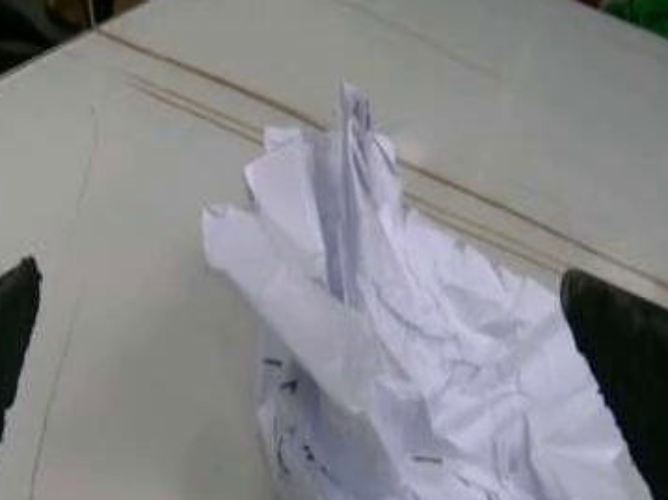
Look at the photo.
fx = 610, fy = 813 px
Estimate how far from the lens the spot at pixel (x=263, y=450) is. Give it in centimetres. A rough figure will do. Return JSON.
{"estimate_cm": 18}
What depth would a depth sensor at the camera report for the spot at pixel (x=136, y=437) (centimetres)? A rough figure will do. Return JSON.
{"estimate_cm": 17}
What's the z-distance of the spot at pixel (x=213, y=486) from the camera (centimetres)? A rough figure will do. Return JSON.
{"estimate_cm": 17}
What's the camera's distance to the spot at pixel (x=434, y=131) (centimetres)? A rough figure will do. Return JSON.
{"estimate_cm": 35}
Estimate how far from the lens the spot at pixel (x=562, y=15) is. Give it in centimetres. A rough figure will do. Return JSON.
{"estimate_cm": 56}
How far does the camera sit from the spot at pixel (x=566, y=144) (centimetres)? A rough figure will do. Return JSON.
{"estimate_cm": 38}
